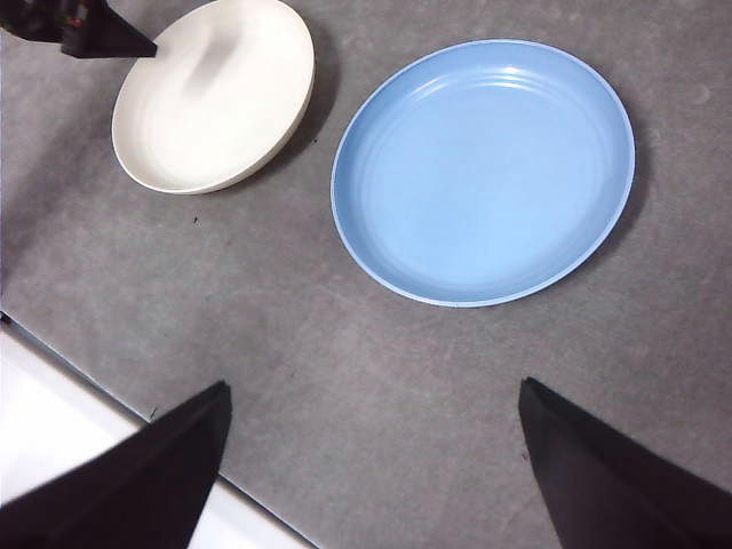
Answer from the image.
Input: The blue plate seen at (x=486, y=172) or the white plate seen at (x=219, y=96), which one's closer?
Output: The blue plate.
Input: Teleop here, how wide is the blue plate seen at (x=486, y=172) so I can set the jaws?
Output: 19.8 centimeters.
